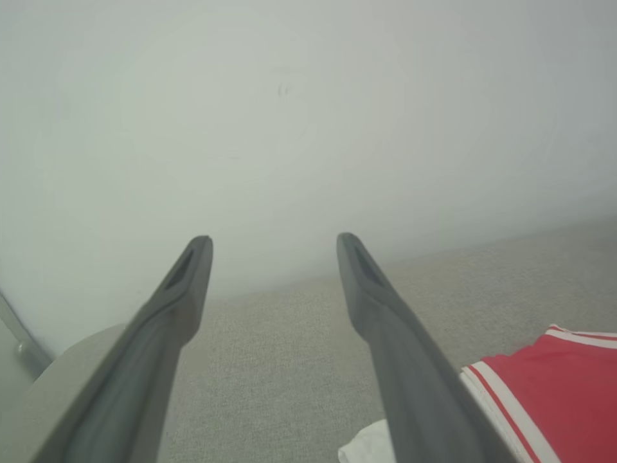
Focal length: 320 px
**What's the extra depth of the point at (237, 54) beyond the point at (40, 395)? Measure in centimetres. No need to be exact.**
~13 centimetres.

**Which one is more distant from the lens: the point at (395, 357) or the point at (558, 88)?**
The point at (558, 88).

**Estimate how far the point at (298, 206) lies from the point at (395, 357) in the physical scene. Measure in centimetres. No need to be exact.**
~52 centimetres.

**Could you estimate how far the point at (354, 137) is from the camera? Measure in centimetres. No need to be exact.**
~54 centimetres.

**Estimate the camera's range to the point at (468, 134). Measure in centimetres. No need to be exact.**
~55 centimetres.

